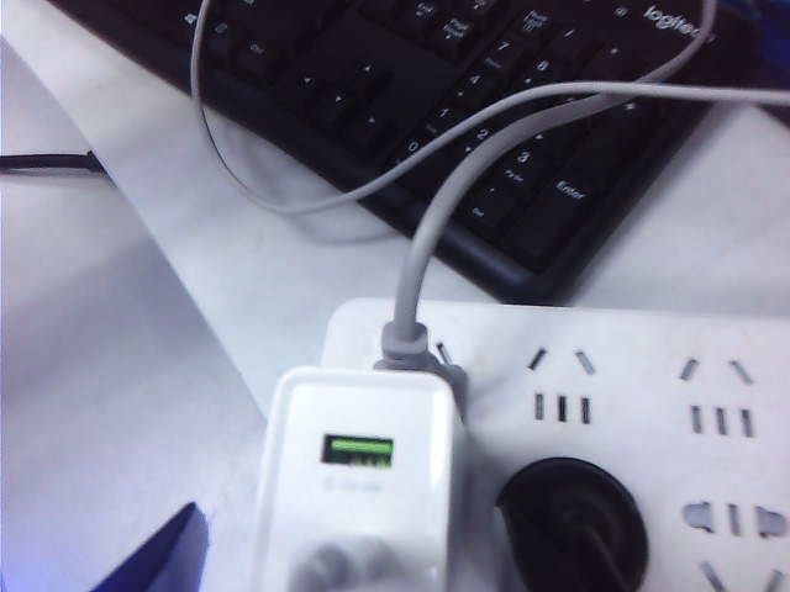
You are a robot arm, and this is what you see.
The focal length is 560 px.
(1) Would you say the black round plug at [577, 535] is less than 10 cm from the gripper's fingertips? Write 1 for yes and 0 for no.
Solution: 1
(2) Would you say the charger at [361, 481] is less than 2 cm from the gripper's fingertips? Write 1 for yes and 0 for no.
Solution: 1
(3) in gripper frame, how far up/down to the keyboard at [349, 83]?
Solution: up by 3.2 cm
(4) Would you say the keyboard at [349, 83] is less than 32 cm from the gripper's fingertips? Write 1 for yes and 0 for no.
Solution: 1
